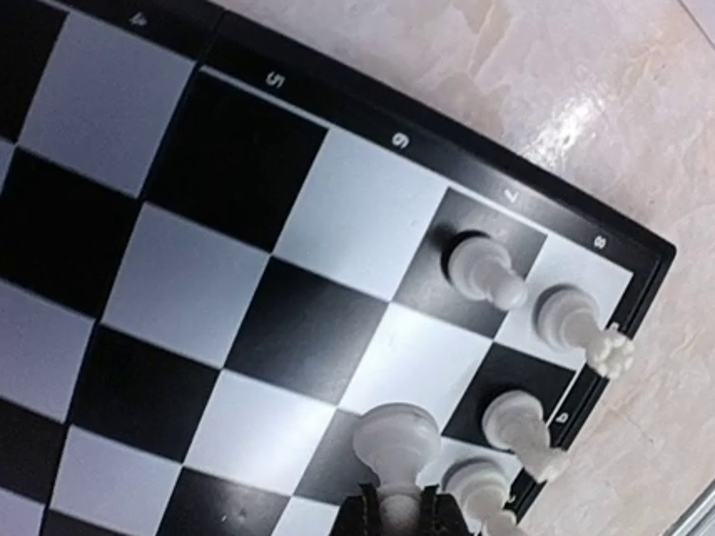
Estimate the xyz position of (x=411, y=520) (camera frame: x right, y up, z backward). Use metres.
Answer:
(0.008, -0.041, -0.090)

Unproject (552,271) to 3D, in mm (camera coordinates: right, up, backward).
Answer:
(52, -1, -151)

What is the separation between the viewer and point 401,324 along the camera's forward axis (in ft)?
0.48

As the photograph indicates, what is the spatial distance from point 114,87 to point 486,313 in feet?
0.35

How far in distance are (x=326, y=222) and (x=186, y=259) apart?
1.32 inches

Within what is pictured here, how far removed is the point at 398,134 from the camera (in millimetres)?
132

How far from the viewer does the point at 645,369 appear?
191mm

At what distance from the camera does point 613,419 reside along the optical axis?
7.69 inches

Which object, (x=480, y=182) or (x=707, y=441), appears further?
(x=707, y=441)

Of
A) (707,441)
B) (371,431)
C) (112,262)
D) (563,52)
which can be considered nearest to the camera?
(371,431)

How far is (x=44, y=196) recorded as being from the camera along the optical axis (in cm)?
12.0

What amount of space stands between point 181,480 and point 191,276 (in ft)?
0.19

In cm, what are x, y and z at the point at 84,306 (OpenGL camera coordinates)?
(-6.5, -1.0, -13.0)

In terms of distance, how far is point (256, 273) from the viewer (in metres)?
0.14

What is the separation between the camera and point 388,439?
101mm

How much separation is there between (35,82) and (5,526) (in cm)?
12.7

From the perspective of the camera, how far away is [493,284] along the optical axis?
12.9 centimetres

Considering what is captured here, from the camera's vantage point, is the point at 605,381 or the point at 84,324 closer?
the point at 84,324

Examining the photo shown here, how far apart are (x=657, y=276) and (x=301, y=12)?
0.12 metres

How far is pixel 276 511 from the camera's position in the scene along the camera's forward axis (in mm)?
158

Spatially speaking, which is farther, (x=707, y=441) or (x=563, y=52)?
(x=707, y=441)

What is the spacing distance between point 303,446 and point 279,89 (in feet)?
0.30

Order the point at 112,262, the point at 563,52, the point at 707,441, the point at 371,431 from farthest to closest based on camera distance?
the point at 707,441 → the point at 563,52 → the point at 112,262 → the point at 371,431
